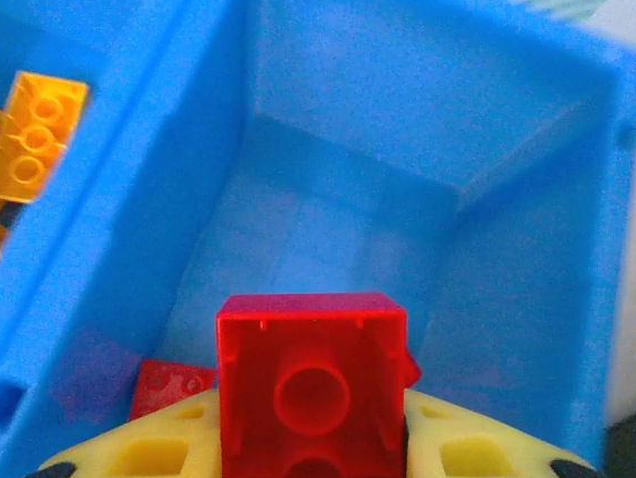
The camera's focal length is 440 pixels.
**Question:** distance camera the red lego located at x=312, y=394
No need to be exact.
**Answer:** Looks like 7 cm.

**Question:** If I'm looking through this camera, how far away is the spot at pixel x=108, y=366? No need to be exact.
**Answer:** That's 14 cm.

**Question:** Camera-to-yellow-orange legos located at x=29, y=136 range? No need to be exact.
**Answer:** Close to 20 cm.

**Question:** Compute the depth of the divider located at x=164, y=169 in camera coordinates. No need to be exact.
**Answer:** That's 14 cm.

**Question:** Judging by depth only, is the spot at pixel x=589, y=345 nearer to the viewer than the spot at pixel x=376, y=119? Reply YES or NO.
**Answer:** YES

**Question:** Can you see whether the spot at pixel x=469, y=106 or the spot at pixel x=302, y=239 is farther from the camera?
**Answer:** the spot at pixel x=302, y=239

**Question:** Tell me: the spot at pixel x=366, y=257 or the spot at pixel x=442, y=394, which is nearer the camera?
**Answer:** Going with the spot at pixel x=442, y=394.

